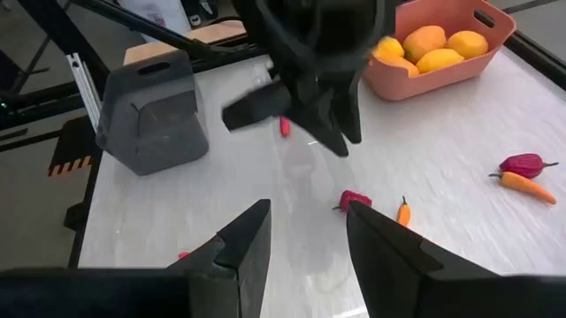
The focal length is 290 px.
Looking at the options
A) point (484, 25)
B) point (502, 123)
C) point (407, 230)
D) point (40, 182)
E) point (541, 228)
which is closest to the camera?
point (407, 230)

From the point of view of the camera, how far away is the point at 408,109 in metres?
0.44

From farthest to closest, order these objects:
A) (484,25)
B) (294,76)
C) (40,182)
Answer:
(40,182) > (484,25) > (294,76)

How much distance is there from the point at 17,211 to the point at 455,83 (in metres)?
2.11

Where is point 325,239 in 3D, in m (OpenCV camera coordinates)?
(0.050, 0.094, 0.343)

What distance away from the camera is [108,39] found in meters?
2.48

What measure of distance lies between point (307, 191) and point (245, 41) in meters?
0.39

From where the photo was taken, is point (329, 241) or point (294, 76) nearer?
point (294, 76)

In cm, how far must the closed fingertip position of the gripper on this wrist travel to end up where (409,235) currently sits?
4.1

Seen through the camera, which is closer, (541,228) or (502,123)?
(541,228)

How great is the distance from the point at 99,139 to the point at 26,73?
3221 mm

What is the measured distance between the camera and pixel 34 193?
1.63 meters

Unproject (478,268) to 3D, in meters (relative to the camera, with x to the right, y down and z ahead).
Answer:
(0.042, 0.023, 0.061)

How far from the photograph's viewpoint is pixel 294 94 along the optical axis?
0.22m

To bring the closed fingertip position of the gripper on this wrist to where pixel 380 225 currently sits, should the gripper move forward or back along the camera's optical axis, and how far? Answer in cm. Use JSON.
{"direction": "back", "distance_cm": 2.7}

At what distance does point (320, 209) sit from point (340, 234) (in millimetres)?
40

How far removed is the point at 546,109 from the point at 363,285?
479 mm

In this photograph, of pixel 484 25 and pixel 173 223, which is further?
pixel 484 25

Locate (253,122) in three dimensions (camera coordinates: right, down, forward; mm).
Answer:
(-21, -27, 201)

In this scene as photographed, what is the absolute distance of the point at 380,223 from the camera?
0.08 meters

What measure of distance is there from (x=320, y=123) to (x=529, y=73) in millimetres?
418

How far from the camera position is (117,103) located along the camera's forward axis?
484 millimetres

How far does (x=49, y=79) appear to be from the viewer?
255.7 cm

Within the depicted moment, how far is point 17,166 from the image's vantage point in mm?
1798

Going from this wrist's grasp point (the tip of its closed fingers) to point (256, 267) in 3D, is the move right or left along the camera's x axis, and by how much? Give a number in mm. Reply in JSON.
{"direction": "left", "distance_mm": 18}

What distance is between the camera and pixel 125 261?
366mm

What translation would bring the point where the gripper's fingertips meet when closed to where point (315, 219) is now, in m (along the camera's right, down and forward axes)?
(0.030, 0.055, 0.251)
